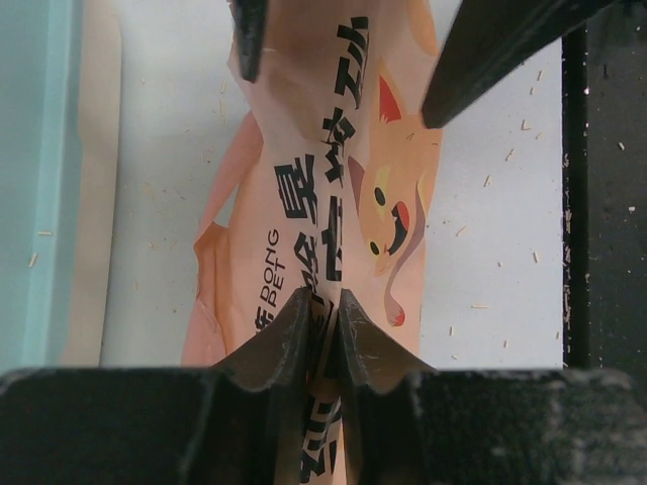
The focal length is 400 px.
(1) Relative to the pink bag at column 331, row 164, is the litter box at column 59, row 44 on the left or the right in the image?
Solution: Left.
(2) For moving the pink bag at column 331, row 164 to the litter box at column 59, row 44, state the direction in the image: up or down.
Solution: Up.
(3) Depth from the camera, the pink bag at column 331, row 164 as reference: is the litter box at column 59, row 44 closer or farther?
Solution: Farther.
